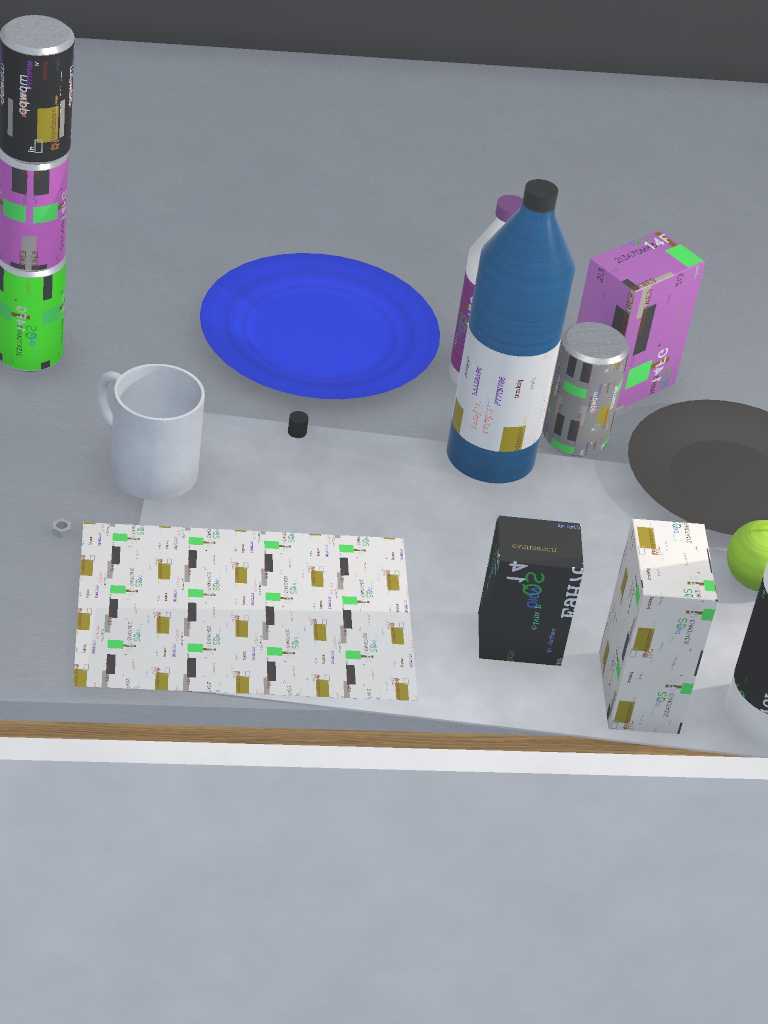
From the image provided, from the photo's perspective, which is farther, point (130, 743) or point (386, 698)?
point (386, 698)

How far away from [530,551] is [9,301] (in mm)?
593

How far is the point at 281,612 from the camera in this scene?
83.00 inches

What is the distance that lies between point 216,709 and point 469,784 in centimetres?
46.5

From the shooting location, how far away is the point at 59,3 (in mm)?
2780

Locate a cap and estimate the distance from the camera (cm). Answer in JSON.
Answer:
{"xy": [298, 424], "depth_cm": 228.3}

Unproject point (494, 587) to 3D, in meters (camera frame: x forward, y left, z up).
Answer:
(2.036, -0.095, -0.065)

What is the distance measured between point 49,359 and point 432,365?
1.278 ft

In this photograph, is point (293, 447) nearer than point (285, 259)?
Yes

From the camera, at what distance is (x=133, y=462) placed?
2.18 m

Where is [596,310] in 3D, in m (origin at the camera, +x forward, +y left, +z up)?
(2.336, -0.211, 0.200)

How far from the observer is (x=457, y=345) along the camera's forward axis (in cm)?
237.0

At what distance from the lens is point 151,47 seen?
2815 mm

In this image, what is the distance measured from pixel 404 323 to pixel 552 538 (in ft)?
1.54

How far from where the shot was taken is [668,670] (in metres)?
2.00

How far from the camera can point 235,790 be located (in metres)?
1.59

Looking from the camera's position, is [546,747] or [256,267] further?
[546,747]

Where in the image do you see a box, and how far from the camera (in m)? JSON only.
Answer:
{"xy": [657, 626], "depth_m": 1.965}

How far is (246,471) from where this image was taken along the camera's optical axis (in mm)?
2248
